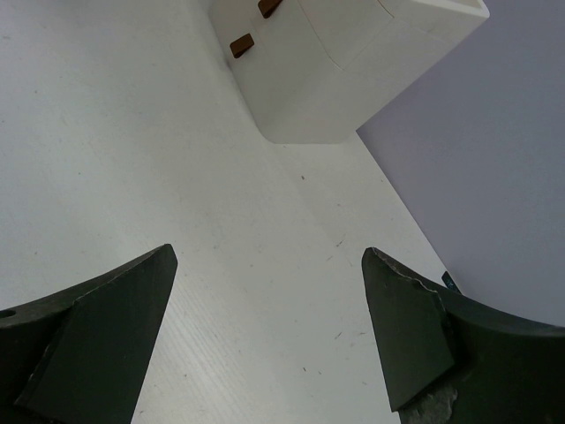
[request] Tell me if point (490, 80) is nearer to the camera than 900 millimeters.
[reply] yep
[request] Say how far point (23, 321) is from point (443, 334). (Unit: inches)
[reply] 3 inches
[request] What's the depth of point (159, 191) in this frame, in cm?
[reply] 37 centimeters
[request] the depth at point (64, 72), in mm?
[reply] 368 millimeters
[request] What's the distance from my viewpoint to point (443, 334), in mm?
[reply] 77 millimeters
